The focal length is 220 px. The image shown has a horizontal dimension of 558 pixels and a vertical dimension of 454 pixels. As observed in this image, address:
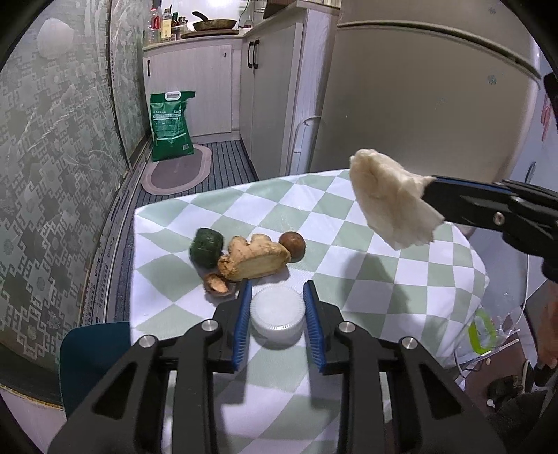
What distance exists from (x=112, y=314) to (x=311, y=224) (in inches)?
25.97

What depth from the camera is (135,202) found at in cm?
82.4

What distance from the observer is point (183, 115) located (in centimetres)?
103.4

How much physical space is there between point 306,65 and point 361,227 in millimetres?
426

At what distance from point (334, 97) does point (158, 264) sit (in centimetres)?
44.1

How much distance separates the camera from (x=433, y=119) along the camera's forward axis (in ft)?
0.591

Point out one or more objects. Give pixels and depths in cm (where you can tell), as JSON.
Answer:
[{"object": "table", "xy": [366, 279], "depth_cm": 14.3}, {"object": "brown round nut", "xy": [292, 244], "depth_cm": 15.6}, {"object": "white round lid", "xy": [277, 313], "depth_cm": 10.5}, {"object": "green sack", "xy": [171, 122], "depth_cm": 100.7}, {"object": "blue chair", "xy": [94, 353]}, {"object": "fridge", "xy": [418, 105], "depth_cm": 19.4}]

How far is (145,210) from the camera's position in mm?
160

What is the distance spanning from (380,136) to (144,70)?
129.5 cm

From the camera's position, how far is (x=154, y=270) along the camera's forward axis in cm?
11.6

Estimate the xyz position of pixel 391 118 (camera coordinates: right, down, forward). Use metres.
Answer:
(0.167, -0.164, 0.249)

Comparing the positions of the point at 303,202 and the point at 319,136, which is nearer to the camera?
the point at 303,202

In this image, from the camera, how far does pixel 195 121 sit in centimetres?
114.9

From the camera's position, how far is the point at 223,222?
6.74 inches

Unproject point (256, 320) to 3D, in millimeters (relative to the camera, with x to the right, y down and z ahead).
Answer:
(-11, 46, 104)

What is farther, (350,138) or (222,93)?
(222,93)

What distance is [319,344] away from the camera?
0.075 metres

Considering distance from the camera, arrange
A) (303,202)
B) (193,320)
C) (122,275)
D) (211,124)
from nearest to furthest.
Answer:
(193,320) < (303,202) < (122,275) < (211,124)
